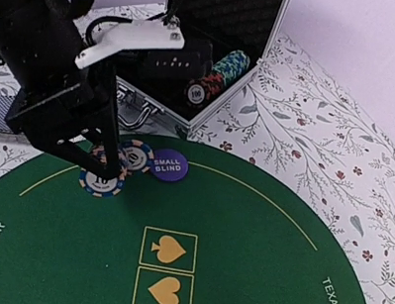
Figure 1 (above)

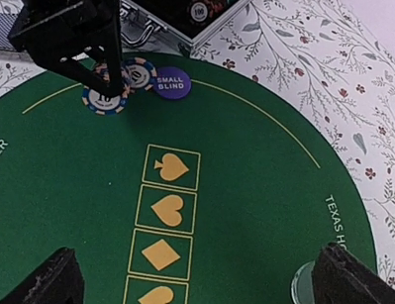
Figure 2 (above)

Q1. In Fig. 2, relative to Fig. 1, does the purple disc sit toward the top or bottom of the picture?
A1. Top.

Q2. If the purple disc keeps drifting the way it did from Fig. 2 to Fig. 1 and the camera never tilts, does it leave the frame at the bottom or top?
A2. Bottom.

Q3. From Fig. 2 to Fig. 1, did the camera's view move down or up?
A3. Up.

